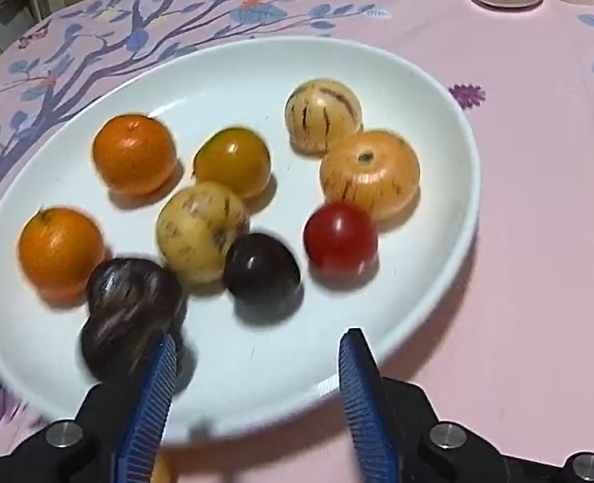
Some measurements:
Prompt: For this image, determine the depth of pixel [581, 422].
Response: 5.8 in

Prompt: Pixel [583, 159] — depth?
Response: 8.8 in

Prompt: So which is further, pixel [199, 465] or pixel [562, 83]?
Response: pixel [562, 83]

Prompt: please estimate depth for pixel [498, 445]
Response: 6.0 in

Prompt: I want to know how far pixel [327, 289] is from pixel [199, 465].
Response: 3.5 in

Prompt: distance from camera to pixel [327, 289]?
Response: 8.1 in

